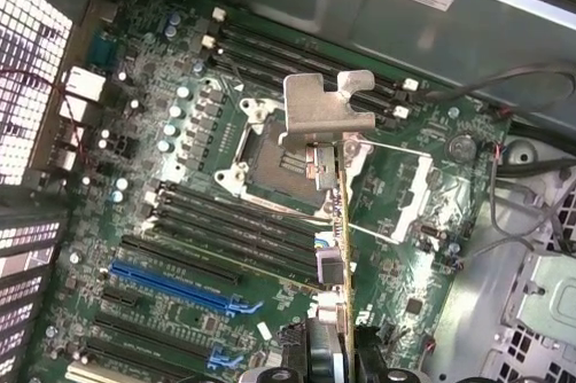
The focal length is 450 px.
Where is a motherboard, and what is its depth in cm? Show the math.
Position in the image: (186, 270)
Endpoints: (70, 176), (443, 302)
Size in pixels = sqrt((443 - 70)^2 + (302 - 176)^2) = 394 px
Physical size ≈ 28.9 cm
Depth = focal length * physical size / size in pixels = 450 * 28.9 / 394 = 33.0 cm
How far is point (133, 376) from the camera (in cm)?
33.5
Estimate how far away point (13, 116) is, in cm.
26.1
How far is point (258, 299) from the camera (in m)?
0.336
